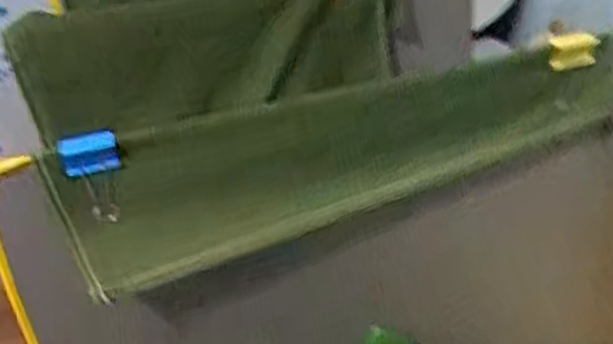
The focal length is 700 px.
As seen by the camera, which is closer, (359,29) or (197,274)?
(197,274)

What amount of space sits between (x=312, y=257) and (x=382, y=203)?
0.06 meters

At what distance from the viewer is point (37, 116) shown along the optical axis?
73.3 cm

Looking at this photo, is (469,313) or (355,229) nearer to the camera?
(355,229)

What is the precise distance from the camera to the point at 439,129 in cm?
47.3

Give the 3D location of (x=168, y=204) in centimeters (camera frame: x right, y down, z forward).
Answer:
(-9.2, 2.2, 46.6)

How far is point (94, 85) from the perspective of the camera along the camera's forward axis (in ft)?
2.00

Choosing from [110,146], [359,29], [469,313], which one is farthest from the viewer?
[359,29]

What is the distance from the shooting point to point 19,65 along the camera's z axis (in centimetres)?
65.5

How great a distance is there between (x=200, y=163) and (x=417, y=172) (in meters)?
0.15

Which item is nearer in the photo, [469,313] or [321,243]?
[321,243]

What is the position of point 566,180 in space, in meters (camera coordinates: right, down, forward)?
(0.202, 0.006, 0.543)

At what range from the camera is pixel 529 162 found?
0.52 metres

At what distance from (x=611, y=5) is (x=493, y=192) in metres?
1.17

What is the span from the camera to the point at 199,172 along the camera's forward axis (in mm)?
472

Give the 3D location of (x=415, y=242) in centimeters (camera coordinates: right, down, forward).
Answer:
(8.1, 5.2, 52.3)

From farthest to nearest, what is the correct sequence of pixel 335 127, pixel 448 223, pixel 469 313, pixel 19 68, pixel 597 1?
pixel 597 1, pixel 19 68, pixel 469 313, pixel 448 223, pixel 335 127

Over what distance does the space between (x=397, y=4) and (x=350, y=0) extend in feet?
0.44

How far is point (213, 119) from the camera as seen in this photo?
455 mm

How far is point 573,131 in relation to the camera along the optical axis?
52.3 centimetres

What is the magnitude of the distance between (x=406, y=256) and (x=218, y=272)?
0.471ft

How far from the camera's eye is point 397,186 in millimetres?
492

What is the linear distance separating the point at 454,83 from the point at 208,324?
0.26 m
